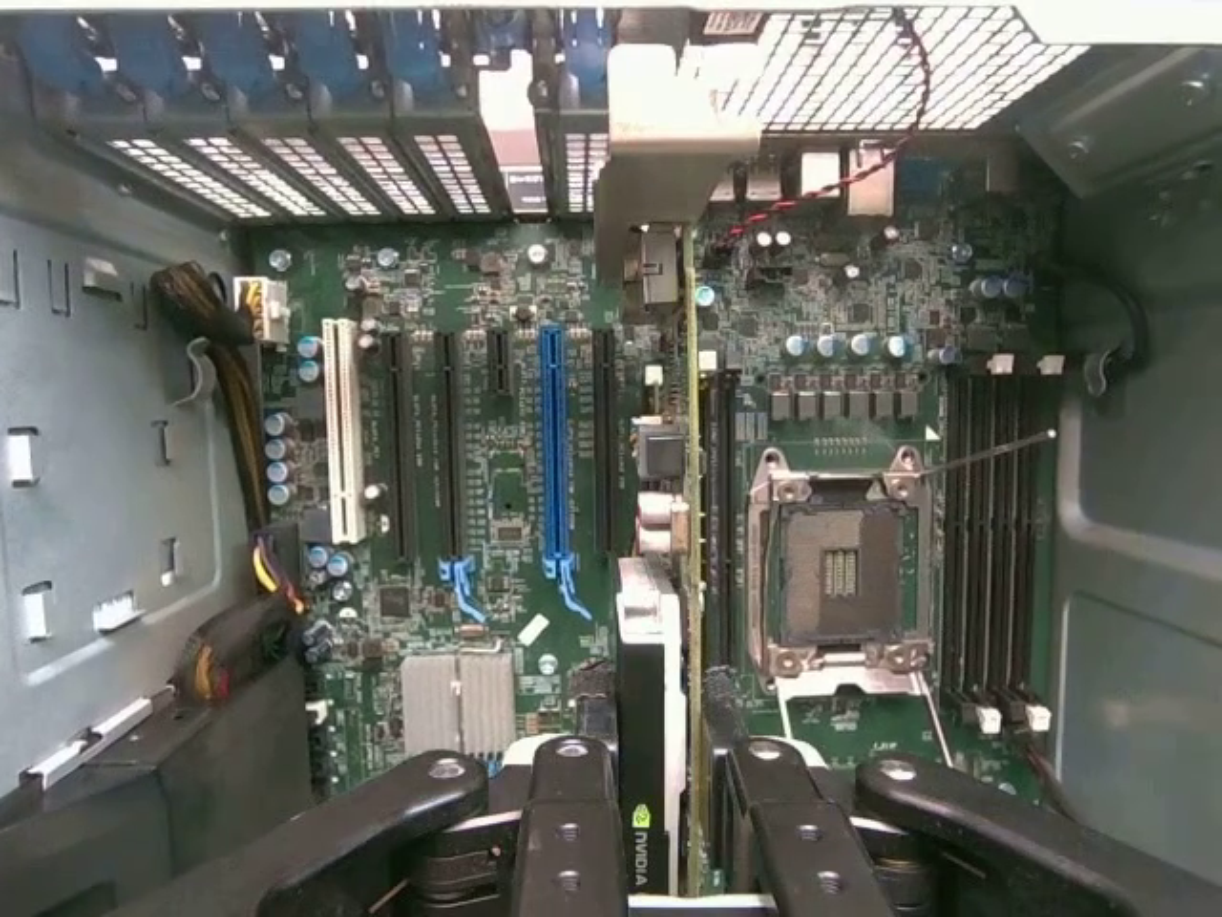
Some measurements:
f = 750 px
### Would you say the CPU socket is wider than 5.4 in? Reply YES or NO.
NO

